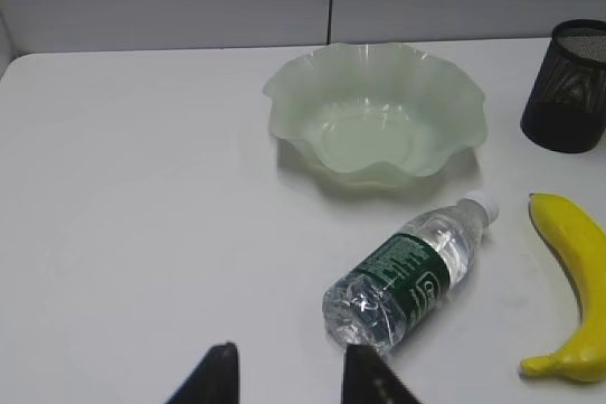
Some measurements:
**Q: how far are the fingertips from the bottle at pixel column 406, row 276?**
26.7 centimeters

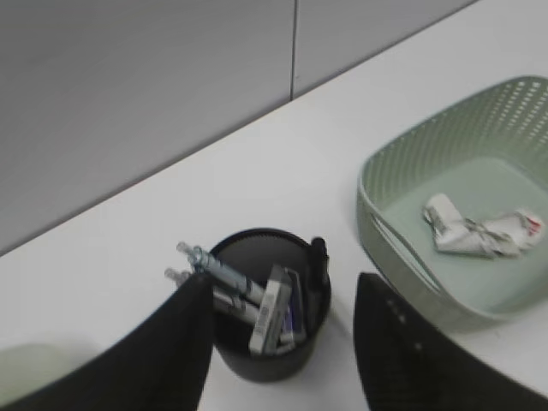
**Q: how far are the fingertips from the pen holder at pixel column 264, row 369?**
13.9 centimeters

